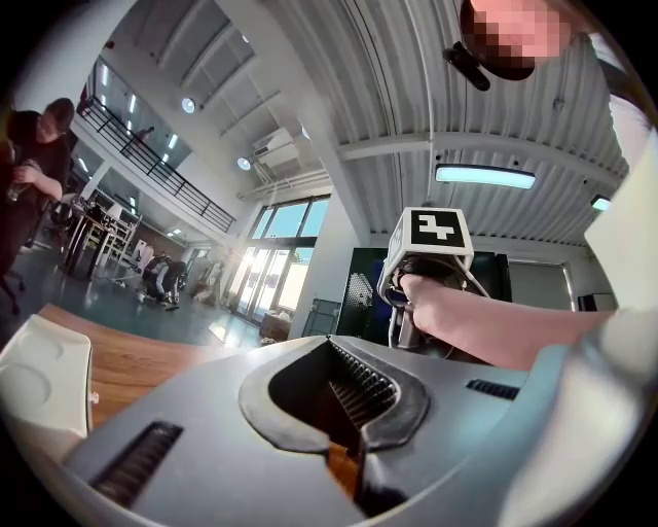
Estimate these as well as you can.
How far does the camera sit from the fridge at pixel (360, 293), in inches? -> 13.9
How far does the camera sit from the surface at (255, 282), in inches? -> 180.9
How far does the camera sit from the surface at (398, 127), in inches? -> 49.3
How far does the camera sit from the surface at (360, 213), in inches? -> 99.0
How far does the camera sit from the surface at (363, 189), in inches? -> 87.9
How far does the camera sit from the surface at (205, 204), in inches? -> 189.4
